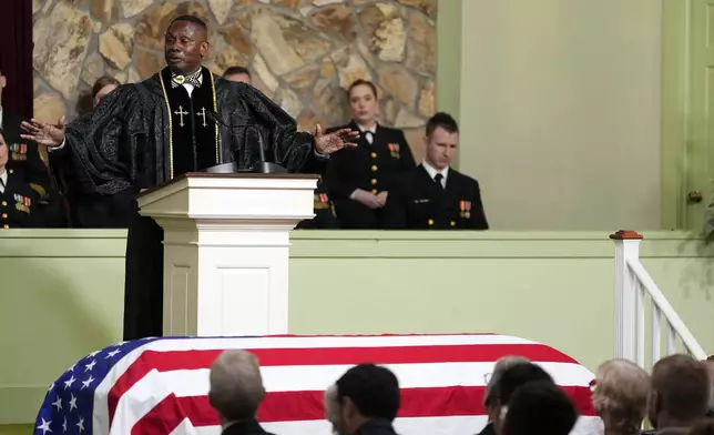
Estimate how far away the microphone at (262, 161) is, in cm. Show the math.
Edge pixels: (204, 170), (287, 170)
Actual size across the view ≈ 32.2 cm
Size in pixels = 287 - 204 = 83 px
Focal length ≈ 2990 px
Distance from the camera = focal length × actual size / size in pixels = 2990 × 32.2 / 83 = 1160.0 cm
